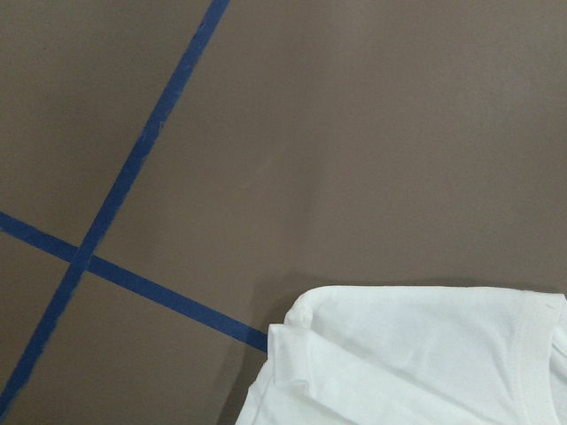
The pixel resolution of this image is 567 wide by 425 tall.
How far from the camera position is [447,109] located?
27.0cm

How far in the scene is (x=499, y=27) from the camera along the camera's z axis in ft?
0.918

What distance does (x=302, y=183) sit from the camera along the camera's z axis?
0.254m

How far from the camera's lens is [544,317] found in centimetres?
25.4

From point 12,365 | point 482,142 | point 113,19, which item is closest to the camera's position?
point 12,365

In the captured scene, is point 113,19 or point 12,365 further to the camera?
point 113,19

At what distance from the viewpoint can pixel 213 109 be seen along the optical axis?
0.252 meters

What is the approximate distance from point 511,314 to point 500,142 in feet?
0.362

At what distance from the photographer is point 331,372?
237 mm

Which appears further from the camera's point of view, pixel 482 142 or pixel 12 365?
pixel 482 142

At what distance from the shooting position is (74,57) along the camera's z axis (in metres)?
0.245

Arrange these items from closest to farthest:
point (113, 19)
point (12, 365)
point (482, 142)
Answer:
point (12, 365)
point (113, 19)
point (482, 142)

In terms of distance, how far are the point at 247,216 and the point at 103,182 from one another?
86mm

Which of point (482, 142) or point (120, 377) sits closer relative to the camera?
point (120, 377)

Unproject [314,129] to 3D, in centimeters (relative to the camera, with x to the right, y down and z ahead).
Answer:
(1.9, -5.3, 25.8)

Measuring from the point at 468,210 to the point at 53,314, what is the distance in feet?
0.843

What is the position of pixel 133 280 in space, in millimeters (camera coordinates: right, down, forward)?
(-87, 38, 238)

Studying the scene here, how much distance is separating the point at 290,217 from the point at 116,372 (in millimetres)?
133

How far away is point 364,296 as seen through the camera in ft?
0.813

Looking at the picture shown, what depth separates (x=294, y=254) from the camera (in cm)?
24.9

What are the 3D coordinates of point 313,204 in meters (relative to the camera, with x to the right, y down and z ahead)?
(0.018, -0.006, 0.253)

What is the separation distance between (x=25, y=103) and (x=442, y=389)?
29.8 cm

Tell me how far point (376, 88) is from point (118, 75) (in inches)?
6.31
